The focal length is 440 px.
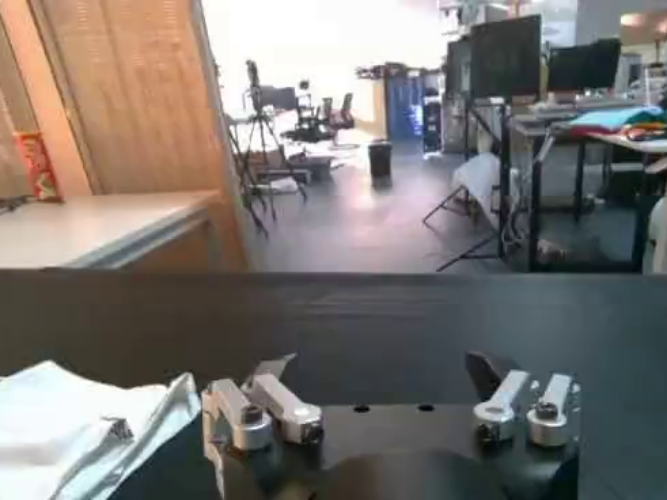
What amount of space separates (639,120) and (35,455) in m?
1.873

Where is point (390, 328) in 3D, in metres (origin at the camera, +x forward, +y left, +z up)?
(0.473, -0.062, -0.084)

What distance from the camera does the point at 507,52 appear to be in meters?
1.982

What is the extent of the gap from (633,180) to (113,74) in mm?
3670

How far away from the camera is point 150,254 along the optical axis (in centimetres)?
104.3

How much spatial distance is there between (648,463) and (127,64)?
1.613 metres

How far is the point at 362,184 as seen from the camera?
506.4cm

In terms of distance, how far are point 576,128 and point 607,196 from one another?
7.416 ft

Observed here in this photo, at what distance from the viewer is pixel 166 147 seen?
1507 mm

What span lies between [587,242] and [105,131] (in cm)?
272.1

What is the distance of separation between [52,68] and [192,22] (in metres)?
0.749

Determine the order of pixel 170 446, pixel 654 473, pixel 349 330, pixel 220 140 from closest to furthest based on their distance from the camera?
1. pixel 654 473
2. pixel 170 446
3. pixel 349 330
4. pixel 220 140

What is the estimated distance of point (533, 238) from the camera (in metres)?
2.183

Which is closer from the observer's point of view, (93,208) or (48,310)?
(48,310)

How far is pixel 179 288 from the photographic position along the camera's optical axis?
653 millimetres

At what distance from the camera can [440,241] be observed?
10.052 feet

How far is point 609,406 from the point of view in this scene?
1.056 ft

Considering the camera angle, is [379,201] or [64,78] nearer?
[64,78]

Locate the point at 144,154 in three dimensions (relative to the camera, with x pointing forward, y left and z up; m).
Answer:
(1.533, 0.633, 0.321)

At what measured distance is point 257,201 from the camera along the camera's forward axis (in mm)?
4668

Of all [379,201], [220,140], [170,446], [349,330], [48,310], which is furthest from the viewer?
[379,201]

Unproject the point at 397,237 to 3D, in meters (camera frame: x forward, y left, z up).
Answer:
(3.230, -0.471, 0.094)

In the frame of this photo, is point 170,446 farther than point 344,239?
No
